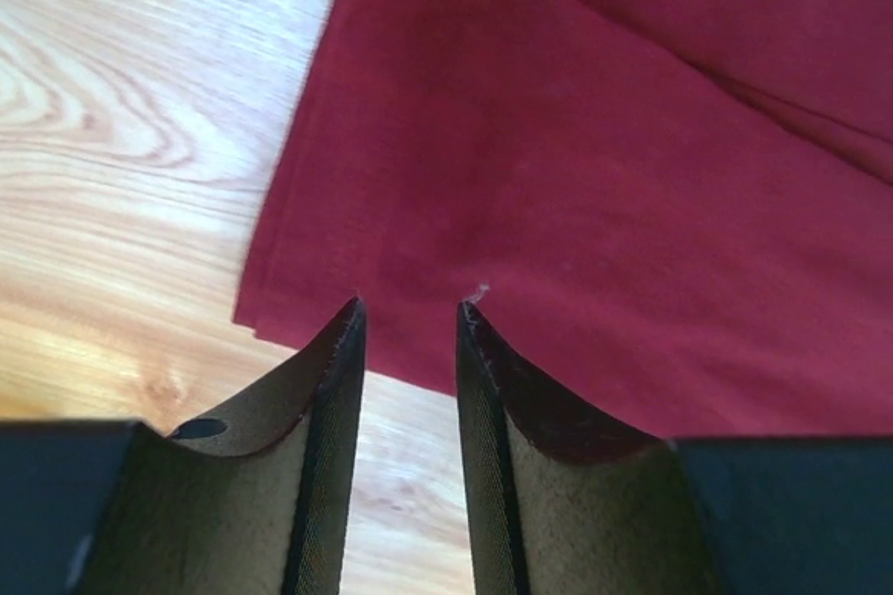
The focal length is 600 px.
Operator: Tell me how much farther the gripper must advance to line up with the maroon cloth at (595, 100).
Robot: 0.033 metres
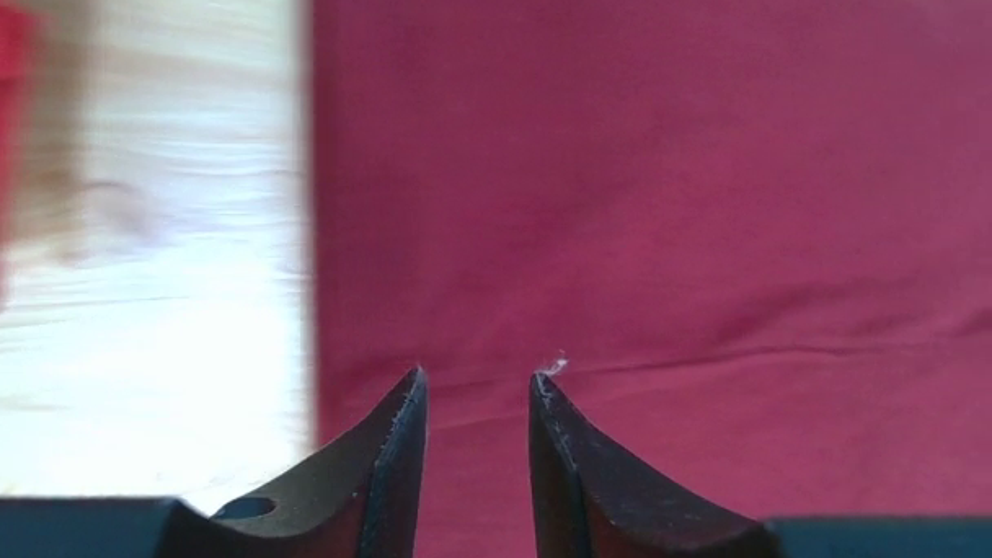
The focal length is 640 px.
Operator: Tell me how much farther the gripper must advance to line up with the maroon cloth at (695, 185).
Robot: 0.088 metres
